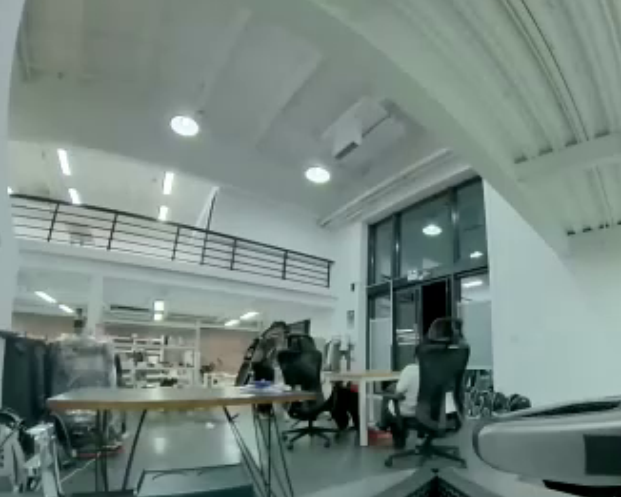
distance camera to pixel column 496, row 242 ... 3.92 metres
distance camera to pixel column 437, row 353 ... 1.73 metres
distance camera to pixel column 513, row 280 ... 3.47 metres
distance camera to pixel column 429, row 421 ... 1.57 metres
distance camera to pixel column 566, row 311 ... 2.65 metres
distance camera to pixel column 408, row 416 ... 1.73 metres
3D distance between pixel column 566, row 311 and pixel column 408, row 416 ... 2.81 metres
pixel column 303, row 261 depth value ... 7.44 metres
